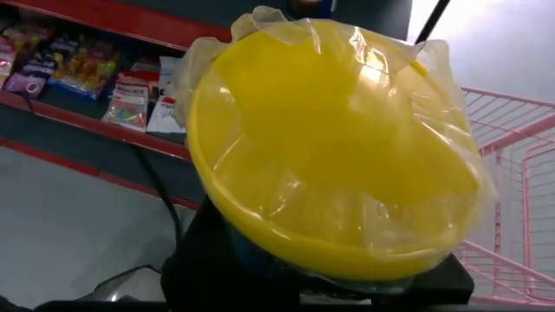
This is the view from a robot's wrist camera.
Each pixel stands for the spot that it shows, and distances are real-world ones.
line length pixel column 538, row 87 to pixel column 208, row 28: 1.887 m
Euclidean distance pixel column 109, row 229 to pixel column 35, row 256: 0.286 m
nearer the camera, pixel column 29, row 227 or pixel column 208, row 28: pixel column 208, row 28
